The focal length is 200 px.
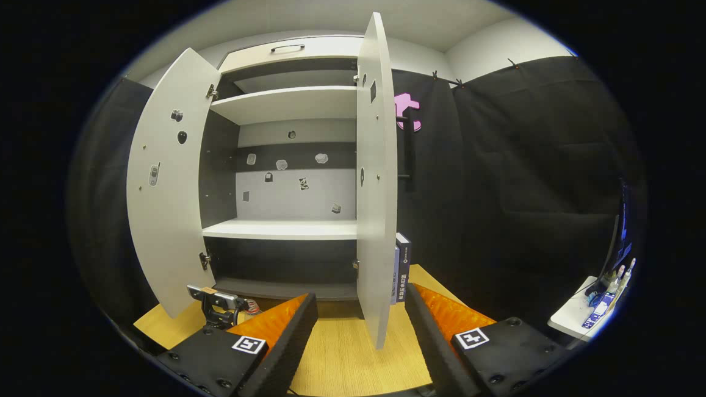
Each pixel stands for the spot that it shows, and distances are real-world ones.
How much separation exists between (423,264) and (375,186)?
38.52 inches

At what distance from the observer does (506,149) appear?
77.6cm

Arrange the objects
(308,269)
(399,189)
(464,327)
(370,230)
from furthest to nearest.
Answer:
(399,189)
(308,269)
(370,230)
(464,327)

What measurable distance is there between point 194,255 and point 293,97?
0.625 meters

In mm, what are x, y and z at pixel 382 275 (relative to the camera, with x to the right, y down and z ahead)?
(44, 132, 267)

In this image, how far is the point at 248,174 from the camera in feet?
2.429

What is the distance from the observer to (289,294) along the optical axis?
543 millimetres

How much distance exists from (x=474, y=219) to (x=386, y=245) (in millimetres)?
1009

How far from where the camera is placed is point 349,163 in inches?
30.85

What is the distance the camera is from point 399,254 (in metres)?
0.664

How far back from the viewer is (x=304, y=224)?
67.6cm

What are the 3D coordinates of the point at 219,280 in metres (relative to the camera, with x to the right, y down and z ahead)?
(-0.504, 0.342, 0.539)

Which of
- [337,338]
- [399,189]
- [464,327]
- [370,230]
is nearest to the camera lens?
[464,327]

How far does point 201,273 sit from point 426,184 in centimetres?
113.2

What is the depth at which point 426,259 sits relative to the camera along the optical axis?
1.064m

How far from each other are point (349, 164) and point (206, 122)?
1.906ft

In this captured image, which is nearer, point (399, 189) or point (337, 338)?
point (337, 338)

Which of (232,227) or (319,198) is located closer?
(232,227)

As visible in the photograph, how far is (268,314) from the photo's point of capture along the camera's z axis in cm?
9.7

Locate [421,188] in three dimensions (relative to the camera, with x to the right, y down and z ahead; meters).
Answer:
(0.383, -0.065, 1.026)

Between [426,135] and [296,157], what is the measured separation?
0.741 metres

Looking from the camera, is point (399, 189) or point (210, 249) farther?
point (399, 189)

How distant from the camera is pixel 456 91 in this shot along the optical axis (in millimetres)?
1021
